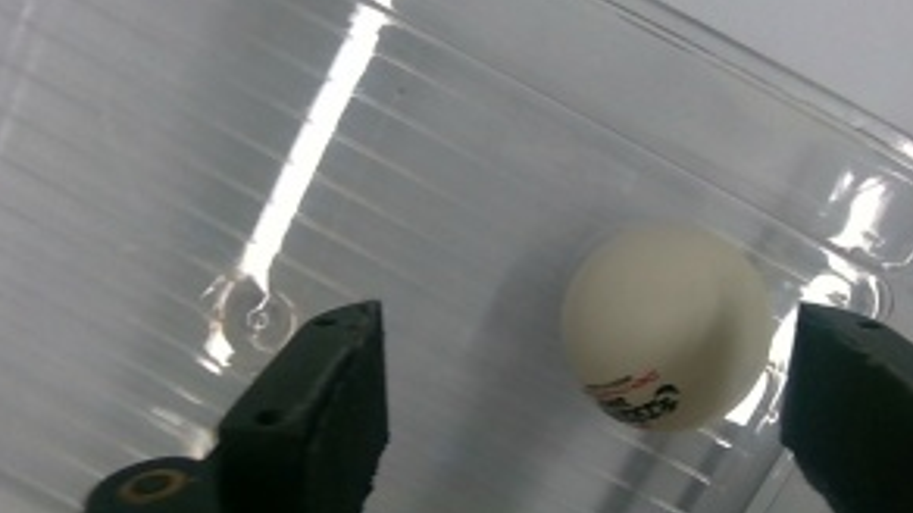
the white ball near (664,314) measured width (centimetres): 3.0
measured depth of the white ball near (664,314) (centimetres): 9.6
